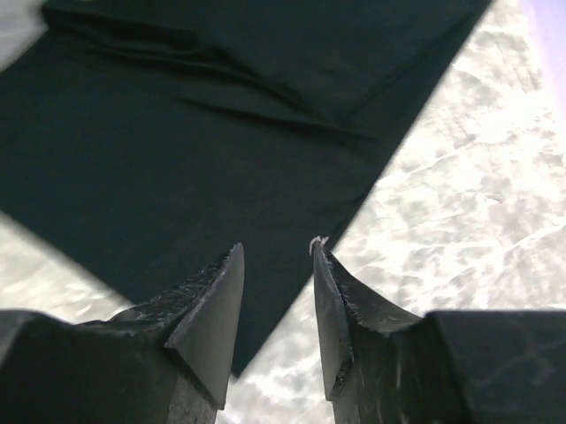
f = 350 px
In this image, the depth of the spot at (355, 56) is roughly 30.8 centimetres.
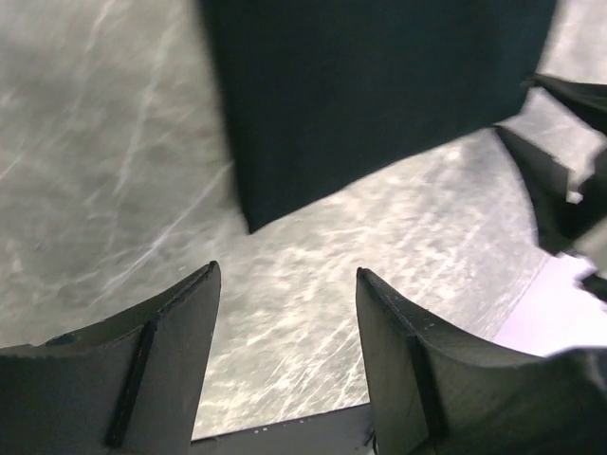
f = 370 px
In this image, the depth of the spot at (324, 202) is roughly 23.9 centimetres.
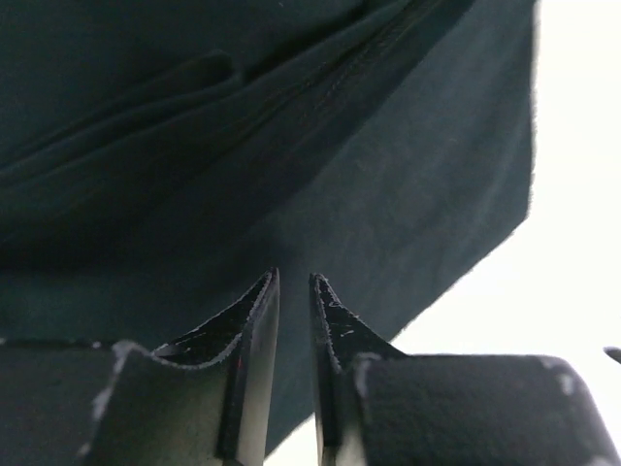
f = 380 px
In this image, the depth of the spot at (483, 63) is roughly 19.9 centimetres.
